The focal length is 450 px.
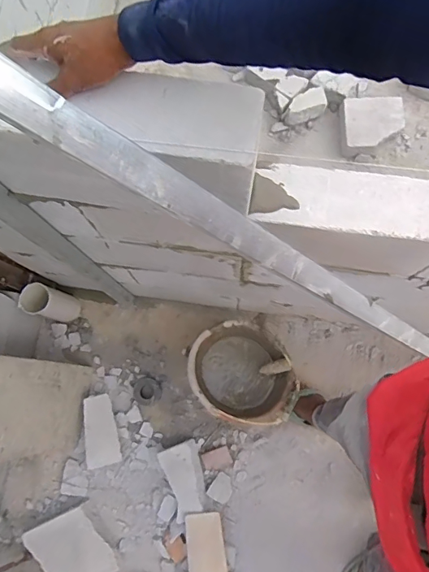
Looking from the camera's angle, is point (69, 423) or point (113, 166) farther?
point (69, 423)

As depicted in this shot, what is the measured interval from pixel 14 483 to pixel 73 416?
253 millimetres

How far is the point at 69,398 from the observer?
50.13 inches

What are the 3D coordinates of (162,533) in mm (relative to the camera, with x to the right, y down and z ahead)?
(-148, 698, 1279)

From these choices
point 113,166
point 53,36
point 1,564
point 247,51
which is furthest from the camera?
point 1,564

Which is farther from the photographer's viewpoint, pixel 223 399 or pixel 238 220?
pixel 223 399

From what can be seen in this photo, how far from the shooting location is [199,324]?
142.0 cm

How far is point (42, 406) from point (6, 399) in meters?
0.146

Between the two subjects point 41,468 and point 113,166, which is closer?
point 113,166

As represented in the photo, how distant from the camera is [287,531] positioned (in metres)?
1.295

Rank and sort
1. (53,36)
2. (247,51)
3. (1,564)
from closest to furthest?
(247,51)
(53,36)
(1,564)

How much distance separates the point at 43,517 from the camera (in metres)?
1.309

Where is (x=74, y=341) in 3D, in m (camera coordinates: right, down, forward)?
(-0.430, 0.171, 1.394)

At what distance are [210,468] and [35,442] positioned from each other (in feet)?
1.614

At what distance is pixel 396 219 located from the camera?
2.221ft

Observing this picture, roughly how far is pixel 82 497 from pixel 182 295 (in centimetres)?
65.1

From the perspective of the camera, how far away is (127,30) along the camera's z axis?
1.439 ft

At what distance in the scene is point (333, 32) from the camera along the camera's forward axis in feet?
1.170

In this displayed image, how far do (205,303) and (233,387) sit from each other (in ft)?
0.903

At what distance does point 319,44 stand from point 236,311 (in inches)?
43.43

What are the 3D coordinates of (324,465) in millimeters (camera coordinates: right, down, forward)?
(321, 524, 1322)

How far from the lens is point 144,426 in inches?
53.30

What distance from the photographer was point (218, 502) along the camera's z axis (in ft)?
4.237
